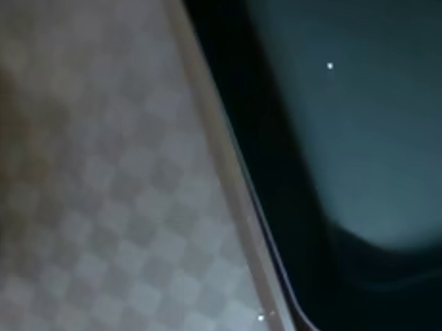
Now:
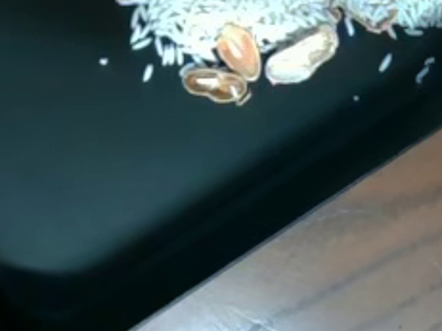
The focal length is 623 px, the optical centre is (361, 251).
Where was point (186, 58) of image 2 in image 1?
out of view
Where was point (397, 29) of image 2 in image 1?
out of view
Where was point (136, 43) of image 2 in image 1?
out of view
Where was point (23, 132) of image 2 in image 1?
[397, 115]
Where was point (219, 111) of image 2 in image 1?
out of view
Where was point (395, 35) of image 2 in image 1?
out of view
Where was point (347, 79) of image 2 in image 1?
out of view
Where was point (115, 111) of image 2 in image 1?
out of view
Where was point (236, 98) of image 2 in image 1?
out of view
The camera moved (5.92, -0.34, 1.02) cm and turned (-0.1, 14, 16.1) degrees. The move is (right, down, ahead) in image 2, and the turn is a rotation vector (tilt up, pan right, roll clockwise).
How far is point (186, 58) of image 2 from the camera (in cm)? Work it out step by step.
In image 1: out of view, so can't triangulate
Depth ≈ 21.2 cm
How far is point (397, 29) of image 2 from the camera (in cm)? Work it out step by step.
In image 1: out of view, so can't triangulate
Depth ≈ 22.2 cm
